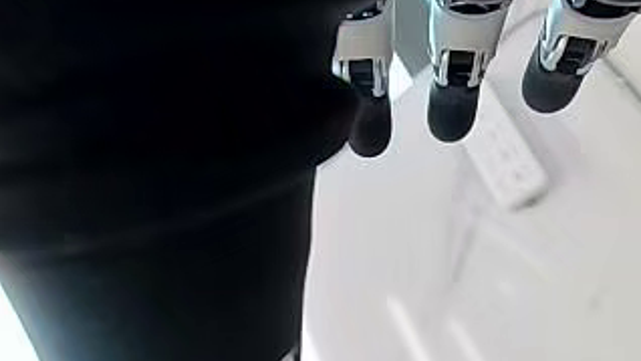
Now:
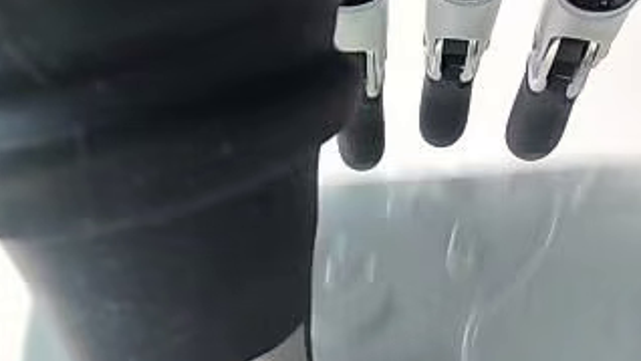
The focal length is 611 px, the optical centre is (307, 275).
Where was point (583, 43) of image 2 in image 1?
on the gripper
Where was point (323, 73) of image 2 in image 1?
on the gripper
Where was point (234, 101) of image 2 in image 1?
on the gripper
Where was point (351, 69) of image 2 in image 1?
on the gripper
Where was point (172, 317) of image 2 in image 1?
on the gripper
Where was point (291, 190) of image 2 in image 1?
on the gripper
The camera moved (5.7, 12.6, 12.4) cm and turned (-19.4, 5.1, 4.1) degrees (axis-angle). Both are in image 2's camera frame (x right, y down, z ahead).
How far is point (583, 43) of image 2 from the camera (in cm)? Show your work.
In image 1: it moves with the camera, so can't triangulate
Estimated depth ≈ 14.1 cm
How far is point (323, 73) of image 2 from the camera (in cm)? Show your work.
In image 1: it moves with the camera, so can't triangulate
Estimated depth ≈ 6.0 cm
